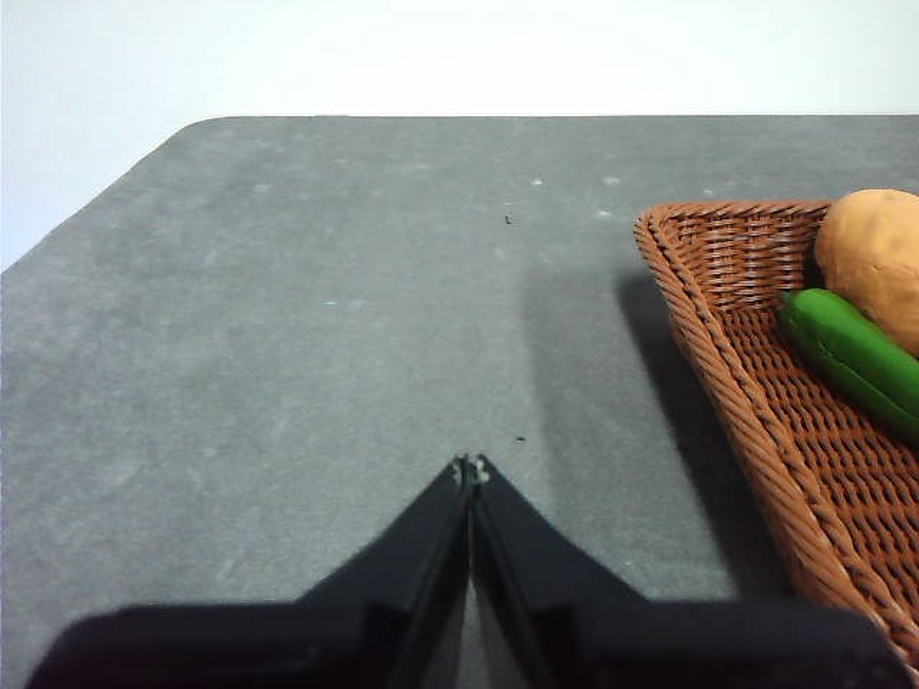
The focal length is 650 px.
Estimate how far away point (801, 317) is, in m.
0.327
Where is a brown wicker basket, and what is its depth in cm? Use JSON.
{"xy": [834, 481], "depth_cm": 26.6}
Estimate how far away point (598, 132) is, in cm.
68.4
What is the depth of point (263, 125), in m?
0.715
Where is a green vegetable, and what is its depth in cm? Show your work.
Location: (837, 340)
Opposite edges: (836, 386), (881, 332)
Span in the image = √((881 - 836)² + (386 - 332)²) = 70 px
True span ≈ 3.1 cm
Depth = focal length × true span / span in the image = 650 × 3.1 / 70 = 28.8 cm
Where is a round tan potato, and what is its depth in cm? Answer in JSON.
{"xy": [869, 230], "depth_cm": 32.1}
